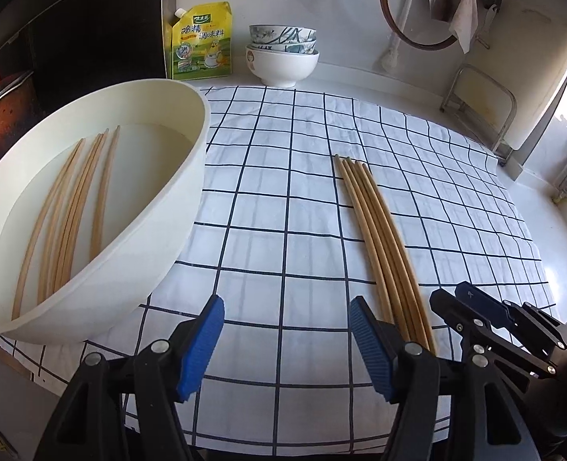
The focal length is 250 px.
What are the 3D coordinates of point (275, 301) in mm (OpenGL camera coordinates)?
(-6, -47, -160)

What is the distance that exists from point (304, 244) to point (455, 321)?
4.95 inches

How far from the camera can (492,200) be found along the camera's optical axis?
274 mm

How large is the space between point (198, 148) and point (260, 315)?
11.0 centimetres

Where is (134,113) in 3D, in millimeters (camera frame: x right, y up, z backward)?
(-177, 141, -228)

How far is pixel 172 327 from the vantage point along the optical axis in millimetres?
139

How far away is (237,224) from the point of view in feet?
0.64

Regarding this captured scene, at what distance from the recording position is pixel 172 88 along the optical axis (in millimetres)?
197

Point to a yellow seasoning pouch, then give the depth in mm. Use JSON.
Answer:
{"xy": [202, 42], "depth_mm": 362}

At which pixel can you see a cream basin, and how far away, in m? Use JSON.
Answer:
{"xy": [204, 129], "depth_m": 0.137}

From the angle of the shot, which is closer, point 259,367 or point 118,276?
point 118,276

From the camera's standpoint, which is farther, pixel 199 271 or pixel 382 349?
pixel 199 271

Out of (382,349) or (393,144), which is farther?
(393,144)

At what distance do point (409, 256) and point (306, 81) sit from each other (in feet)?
1.35

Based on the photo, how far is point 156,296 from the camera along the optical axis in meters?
0.15

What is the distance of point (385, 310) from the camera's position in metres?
0.16

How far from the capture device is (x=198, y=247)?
0.586ft

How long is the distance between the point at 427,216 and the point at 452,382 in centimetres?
20.8

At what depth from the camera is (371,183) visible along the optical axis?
24.2cm

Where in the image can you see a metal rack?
[479,105]

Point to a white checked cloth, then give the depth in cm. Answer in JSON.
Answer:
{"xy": [288, 209], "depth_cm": 21.0}
